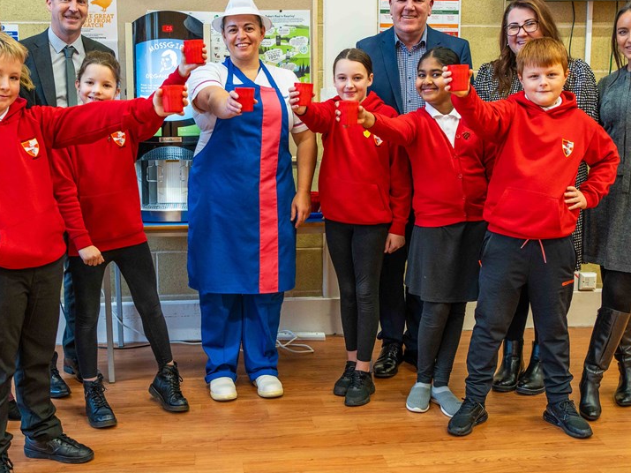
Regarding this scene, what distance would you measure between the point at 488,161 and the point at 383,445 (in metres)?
1.06

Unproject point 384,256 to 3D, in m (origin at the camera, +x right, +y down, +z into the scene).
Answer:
(0.29, 0.08, 3.17)

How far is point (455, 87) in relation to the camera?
2285 mm

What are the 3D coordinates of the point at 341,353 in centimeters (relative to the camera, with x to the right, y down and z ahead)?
(13, 56, 367)

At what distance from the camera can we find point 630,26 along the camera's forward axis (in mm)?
2739

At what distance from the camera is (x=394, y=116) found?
2.98m

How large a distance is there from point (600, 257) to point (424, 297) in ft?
2.25

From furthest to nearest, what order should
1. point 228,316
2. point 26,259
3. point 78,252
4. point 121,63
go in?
point 121,63 → point 228,316 → point 78,252 → point 26,259

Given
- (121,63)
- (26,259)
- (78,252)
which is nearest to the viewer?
(26,259)

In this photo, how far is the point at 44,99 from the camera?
9.64ft

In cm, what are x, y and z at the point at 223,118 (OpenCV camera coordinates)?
(-34, -43, 279)

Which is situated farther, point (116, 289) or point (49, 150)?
point (116, 289)

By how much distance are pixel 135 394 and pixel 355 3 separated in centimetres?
213

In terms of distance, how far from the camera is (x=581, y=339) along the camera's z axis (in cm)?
388

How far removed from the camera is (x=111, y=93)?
2.69 metres

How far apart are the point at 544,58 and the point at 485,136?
0.30 meters

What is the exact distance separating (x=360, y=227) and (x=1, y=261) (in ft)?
4.37

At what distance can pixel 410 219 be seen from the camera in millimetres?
3174

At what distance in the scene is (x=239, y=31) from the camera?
279 cm

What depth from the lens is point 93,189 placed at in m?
2.69

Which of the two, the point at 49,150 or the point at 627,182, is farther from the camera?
the point at 627,182

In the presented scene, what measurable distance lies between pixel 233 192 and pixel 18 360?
100 cm

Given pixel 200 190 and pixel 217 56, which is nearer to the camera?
pixel 200 190
